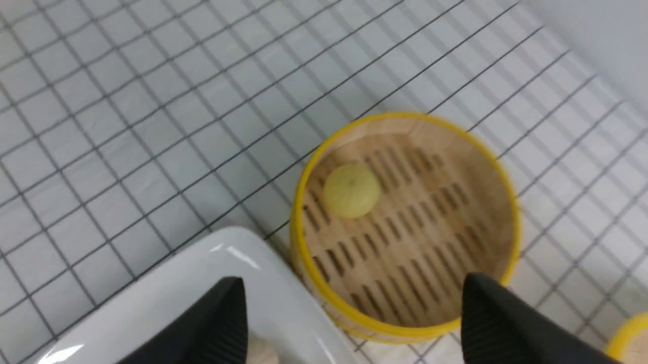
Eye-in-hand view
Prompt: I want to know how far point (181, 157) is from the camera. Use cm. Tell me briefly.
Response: Point (181, 157) sits 51.7 centimetres from the camera.

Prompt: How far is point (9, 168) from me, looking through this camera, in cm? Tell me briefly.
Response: Point (9, 168) is at a depth of 48.8 centimetres.

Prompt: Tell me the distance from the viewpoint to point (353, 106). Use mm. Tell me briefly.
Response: In camera coordinates, point (353, 106) has a depth of 570 millimetres.

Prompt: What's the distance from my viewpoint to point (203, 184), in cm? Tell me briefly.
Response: From the lens, point (203, 184) is about 50.7 centimetres away.

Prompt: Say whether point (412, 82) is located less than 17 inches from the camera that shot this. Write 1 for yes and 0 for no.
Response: 0

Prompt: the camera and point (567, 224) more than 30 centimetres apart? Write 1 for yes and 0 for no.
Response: 1

